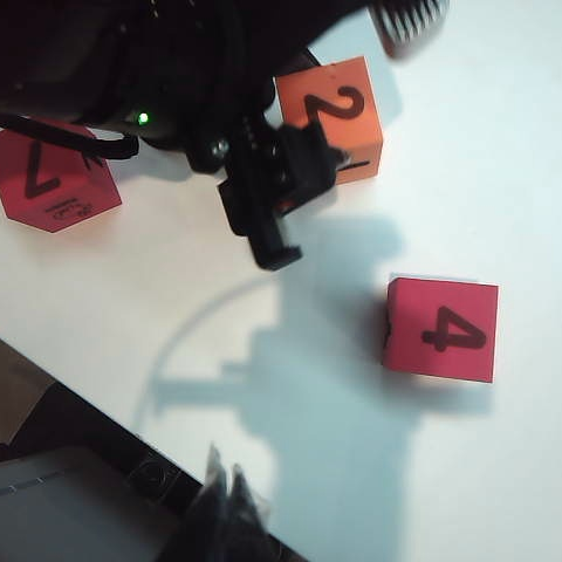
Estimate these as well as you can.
Down or up: in the picture, where is the orange block near (331,94) compared with the red block near (443,321)?
Answer: Up.
To reach the red block near (443,321), which way would the orange block near (331,94) need to slide across the image, right or left?
Answer: Right.
Is the red block near (443,321) narrow enough for gripper fingers that max out at 2.3 cm? Return a boolean.
Answer: False
